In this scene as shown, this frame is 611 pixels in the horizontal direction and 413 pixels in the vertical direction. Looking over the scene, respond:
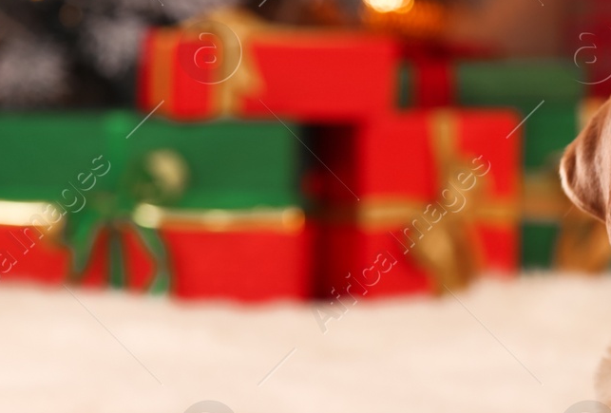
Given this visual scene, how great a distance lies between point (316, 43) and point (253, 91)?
0.20 metres

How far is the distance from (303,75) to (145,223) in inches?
21.0

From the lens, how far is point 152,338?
3492mm

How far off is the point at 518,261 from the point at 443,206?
0.90 ft

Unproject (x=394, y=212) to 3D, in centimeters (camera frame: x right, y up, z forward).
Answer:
(22, -1, 401)

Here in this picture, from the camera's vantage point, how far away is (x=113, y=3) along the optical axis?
13.3ft

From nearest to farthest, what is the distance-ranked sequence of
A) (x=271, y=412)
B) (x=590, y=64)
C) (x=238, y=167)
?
(x=271, y=412), (x=238, y=167), (x=590, y=64)

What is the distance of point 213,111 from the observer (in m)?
3.96

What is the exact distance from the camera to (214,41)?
3890mm

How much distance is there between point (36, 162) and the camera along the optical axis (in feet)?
13.4

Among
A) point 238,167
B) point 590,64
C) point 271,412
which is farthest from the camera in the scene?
point 590,64

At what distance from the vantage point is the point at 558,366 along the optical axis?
323cm

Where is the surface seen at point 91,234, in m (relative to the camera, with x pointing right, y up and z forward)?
(-0.53, -0.07, 4.03)

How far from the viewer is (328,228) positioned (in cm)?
410

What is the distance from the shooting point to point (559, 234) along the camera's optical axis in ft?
13.5

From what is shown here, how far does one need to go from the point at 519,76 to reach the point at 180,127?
2.87 ft

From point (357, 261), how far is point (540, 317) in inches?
22.6

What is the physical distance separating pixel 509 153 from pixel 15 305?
1261 millimetres

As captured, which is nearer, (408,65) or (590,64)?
(408,65)

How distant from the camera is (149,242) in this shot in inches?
157

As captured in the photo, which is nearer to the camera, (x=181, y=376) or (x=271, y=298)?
(x=181, y=376)

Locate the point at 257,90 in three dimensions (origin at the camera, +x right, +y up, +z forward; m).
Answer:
(-0.12, 0.28, 3.95)
